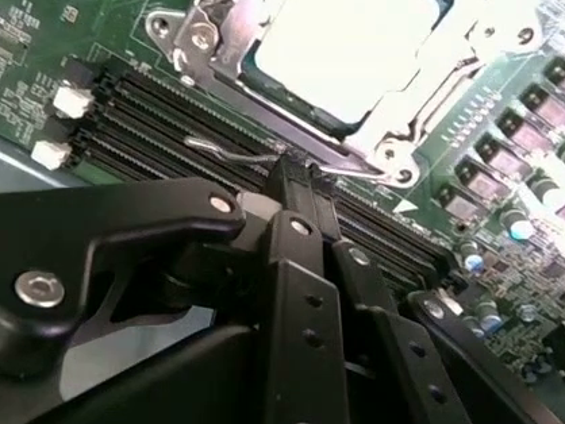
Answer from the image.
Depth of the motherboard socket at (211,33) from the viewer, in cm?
15.8 cm
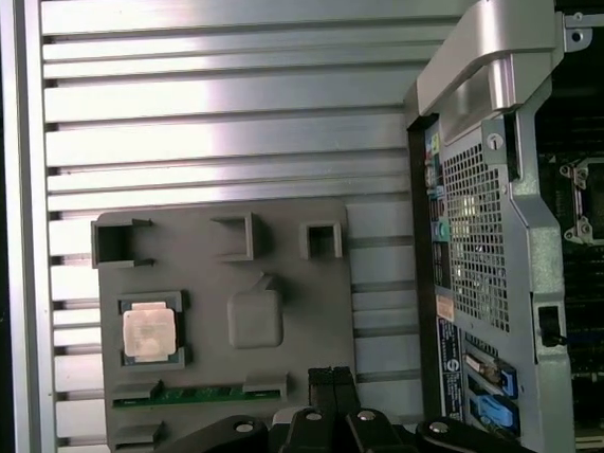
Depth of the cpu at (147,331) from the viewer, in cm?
35.0 cm
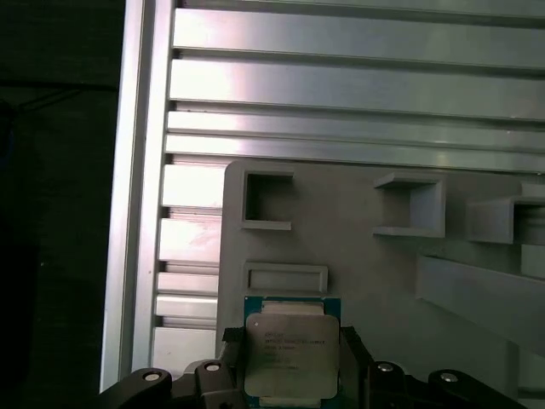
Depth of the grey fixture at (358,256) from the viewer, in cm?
24.1 cm
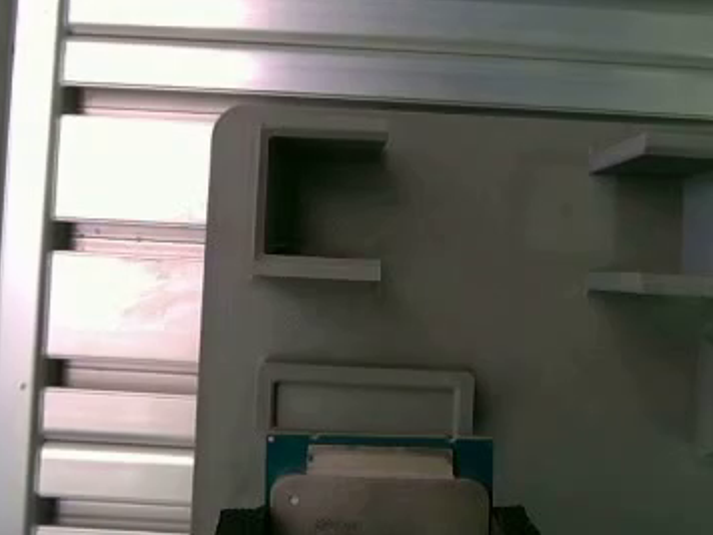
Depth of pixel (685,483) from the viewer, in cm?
23.0 cm
